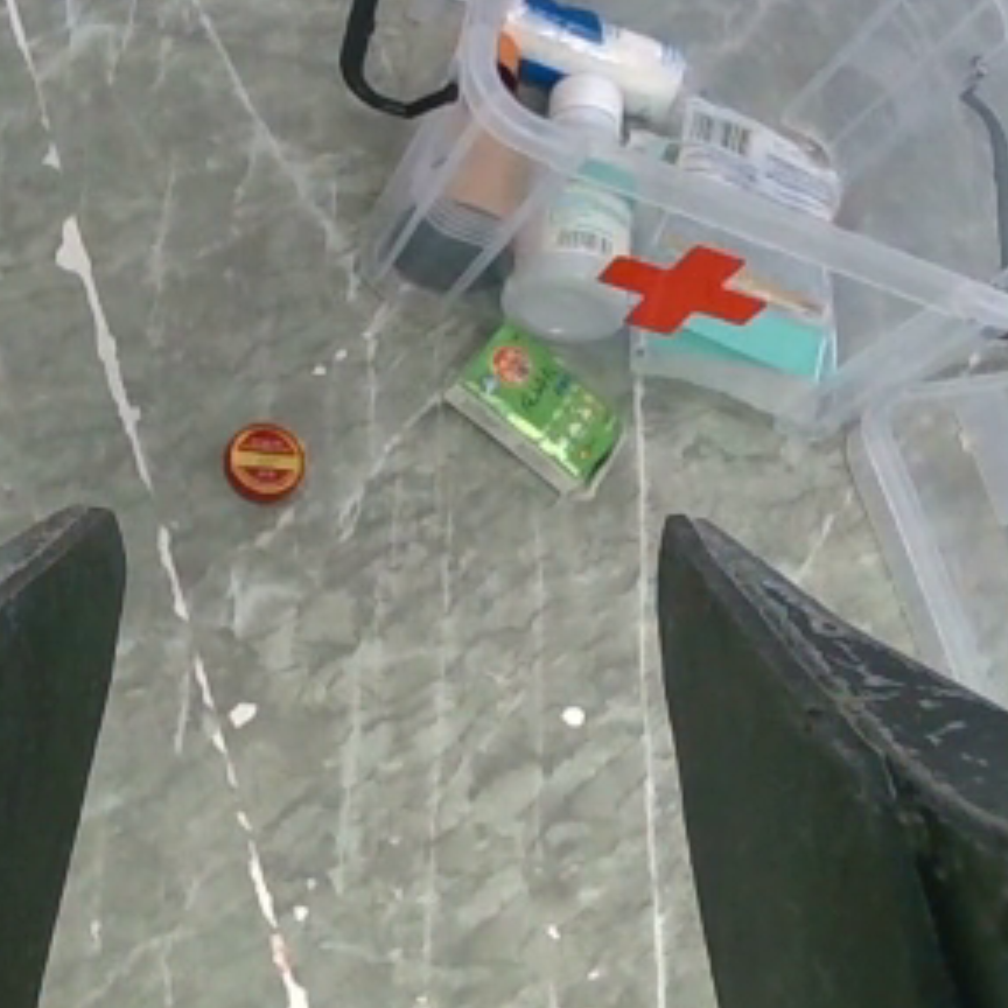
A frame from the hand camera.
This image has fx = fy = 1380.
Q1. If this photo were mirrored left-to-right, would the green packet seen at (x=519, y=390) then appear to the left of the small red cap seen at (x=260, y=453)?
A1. Yes

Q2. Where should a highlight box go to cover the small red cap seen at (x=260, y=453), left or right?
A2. Left

